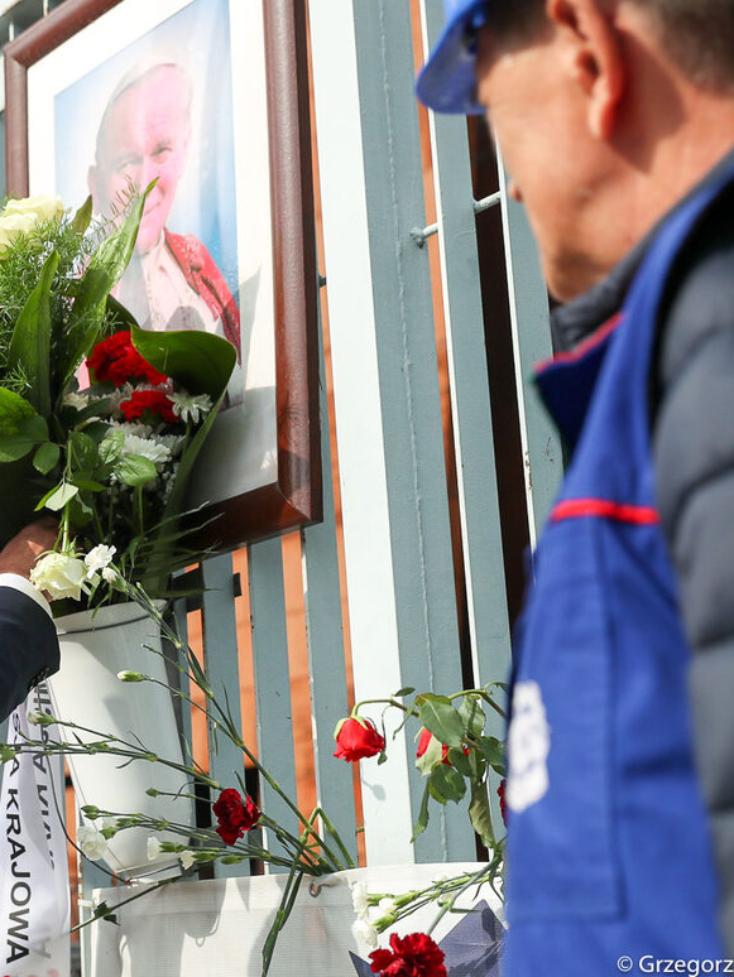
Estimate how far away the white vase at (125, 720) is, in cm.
197.9
